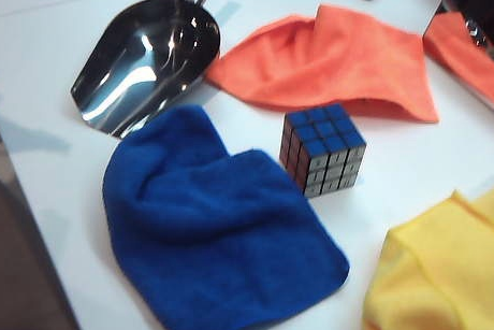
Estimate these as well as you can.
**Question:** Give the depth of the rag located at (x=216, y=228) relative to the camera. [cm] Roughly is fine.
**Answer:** 39cm.

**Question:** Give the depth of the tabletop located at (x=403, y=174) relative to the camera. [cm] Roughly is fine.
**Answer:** 49cm.

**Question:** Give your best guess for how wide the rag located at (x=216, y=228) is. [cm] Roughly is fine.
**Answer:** 15cm.

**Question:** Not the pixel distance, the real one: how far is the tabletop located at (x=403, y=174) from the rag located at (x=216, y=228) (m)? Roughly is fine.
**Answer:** 0.20m.

